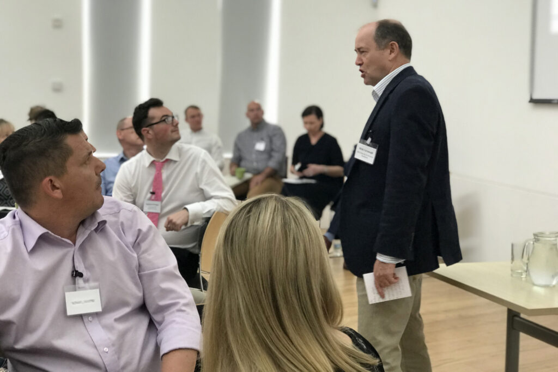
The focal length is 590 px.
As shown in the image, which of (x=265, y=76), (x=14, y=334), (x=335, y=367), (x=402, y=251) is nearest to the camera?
(x=335, y=367)

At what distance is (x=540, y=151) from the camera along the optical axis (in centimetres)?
457

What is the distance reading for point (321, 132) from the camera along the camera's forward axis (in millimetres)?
6824

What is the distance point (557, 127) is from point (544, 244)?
247 centimetres

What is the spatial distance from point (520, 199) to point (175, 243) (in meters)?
2.86

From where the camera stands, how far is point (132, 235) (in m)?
1.75

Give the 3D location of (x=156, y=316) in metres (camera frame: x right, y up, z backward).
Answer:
(-0.36, -0.38, -1.73)

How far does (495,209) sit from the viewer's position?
5.06 meters

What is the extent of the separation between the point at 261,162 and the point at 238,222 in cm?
664

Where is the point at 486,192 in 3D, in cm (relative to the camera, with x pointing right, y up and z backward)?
(182, -6, -517)

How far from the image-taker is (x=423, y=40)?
6.19 meters

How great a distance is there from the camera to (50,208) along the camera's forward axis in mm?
1654

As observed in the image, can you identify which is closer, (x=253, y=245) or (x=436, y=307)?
(x=253, y=245)

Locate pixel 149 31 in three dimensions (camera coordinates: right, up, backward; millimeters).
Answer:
(-1814, 2149, -8219)

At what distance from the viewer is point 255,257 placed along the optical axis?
45.8 inches

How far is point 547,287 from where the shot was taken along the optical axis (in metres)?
2.29

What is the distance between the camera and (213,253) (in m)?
1.24

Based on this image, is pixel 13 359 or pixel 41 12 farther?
pixel 41 12

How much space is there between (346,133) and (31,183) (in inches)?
254

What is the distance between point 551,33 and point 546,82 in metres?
0.36

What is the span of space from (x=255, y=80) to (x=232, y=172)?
172cm

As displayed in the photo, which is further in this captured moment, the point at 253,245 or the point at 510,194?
the point at 510,194

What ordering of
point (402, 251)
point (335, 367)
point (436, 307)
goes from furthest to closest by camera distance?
point (436, 307) > point (402, 251) > point (335, 367)
